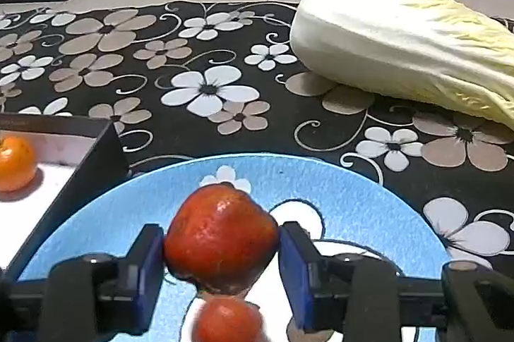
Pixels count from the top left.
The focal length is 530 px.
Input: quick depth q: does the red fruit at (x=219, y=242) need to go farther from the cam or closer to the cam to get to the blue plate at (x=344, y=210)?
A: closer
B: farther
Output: B
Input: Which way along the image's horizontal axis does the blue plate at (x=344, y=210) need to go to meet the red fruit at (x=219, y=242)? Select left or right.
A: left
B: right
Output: A
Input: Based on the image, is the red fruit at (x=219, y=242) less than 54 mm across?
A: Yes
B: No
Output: A
